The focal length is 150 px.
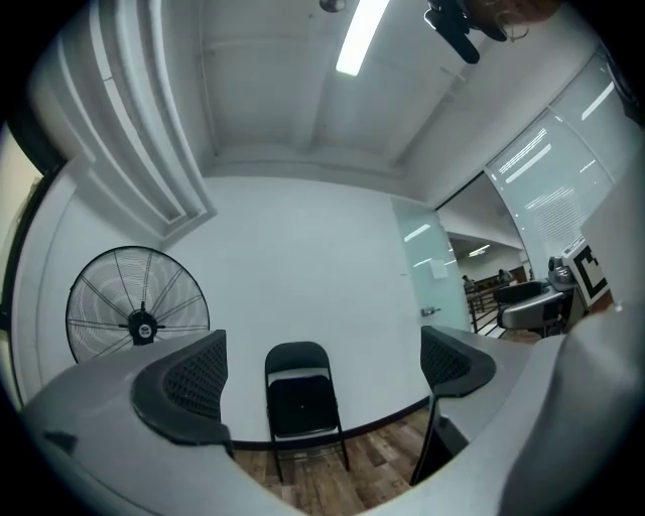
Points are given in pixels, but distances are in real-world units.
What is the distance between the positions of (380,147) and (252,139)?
2.020 meters

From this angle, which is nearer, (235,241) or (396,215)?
(235,241)

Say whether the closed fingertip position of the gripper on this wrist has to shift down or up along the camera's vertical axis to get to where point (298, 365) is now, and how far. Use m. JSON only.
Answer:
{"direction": "down", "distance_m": 0.692}

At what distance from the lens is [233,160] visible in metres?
1.648

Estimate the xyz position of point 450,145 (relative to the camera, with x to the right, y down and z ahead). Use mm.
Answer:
(1777, -1594, 1499)

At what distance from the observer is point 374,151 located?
7.370 feet

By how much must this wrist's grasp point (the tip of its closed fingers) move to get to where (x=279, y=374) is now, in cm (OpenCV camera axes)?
(-31.7, 73.6, 75.1)

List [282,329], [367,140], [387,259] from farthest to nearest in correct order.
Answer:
1. [367,140]
2. [387,259]
3. [282,329]

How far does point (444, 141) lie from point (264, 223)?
271.0 cm

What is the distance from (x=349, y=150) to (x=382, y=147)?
58.4 centimetres

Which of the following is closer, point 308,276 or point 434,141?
point 308,276

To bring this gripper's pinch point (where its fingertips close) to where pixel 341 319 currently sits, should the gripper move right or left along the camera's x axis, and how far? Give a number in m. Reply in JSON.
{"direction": "right", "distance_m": 0.117}

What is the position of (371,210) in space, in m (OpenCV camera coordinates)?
(0.527, -0.549, 1.675)

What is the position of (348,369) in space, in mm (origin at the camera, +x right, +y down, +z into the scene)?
(176, 871, 1028)

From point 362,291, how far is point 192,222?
170.0cm

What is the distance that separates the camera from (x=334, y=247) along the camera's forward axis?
1.390 meters

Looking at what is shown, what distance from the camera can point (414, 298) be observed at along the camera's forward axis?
54.62 inches

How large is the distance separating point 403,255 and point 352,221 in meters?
0.670

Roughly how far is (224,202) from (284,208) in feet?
2.036

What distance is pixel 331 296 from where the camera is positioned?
1218 mm

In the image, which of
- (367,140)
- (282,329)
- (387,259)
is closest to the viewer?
(282,329)

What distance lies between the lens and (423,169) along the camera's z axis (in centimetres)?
203.1

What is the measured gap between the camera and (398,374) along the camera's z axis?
3.545ft

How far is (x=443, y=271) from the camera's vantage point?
155.9cm

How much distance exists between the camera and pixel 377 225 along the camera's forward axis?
1612mm

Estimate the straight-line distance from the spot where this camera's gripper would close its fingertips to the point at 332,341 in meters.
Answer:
1.144
